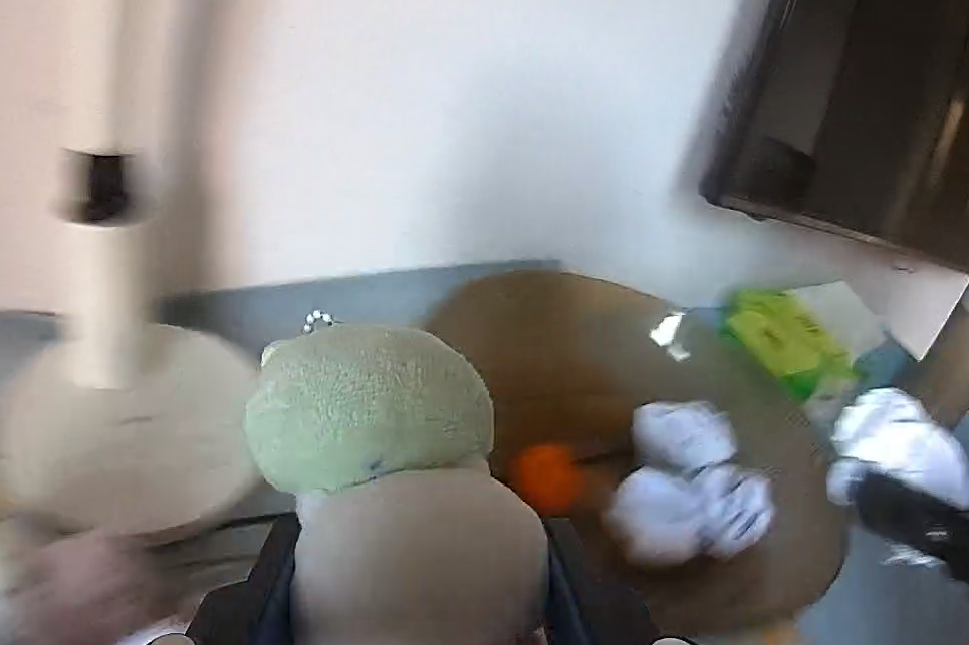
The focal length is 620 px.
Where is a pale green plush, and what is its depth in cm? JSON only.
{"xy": [349, 404], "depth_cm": 13.5}
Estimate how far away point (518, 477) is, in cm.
32.0
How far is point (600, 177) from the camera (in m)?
0.43
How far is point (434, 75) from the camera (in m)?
0.34
